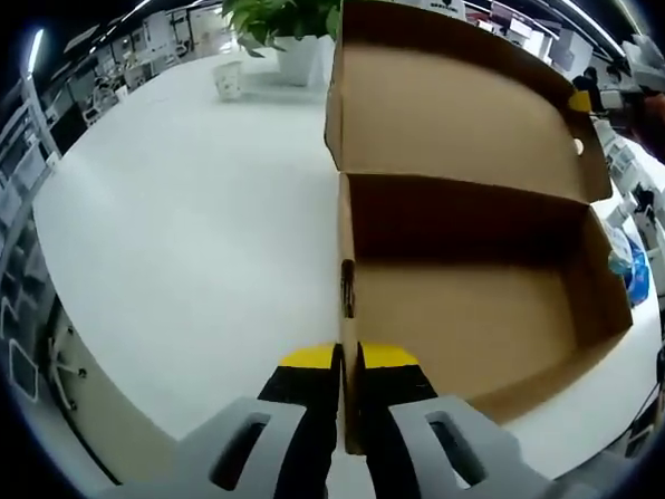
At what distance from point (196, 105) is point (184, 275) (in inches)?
18.39

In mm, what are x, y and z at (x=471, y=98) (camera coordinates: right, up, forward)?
(128, 139, 158)

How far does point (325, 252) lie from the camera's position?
216 mm

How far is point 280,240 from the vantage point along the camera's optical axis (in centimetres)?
22.2

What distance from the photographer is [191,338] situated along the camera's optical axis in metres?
0.170

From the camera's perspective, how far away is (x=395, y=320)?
177mm

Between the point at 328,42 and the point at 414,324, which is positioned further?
the point at 328,42

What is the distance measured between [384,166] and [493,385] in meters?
0.198

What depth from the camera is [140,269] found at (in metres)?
0.202

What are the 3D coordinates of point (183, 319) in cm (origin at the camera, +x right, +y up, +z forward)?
(-13.6, -6.5, 17.8)

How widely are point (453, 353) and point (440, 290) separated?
0.056 m

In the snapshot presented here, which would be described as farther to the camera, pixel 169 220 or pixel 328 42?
pixel 328 42

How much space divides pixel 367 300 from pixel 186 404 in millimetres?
183

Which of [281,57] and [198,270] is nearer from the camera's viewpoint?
[198,270]

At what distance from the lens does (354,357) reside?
0.309 feet

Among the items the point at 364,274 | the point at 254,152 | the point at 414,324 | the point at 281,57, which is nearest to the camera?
the point at 414,324

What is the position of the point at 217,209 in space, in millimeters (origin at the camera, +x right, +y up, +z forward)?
(-132, 45, 244)

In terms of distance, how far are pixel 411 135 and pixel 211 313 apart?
8.62 inches

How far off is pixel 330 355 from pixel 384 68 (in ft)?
0.720

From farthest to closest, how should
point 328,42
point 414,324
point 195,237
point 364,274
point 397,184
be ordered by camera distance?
1. point 328,42
2. point 195,237
3. point 364,274
4. point 414,324
5. point 397,184

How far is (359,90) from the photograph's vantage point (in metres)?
0.159

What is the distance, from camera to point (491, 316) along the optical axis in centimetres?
17.3

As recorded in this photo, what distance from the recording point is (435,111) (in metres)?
0.157
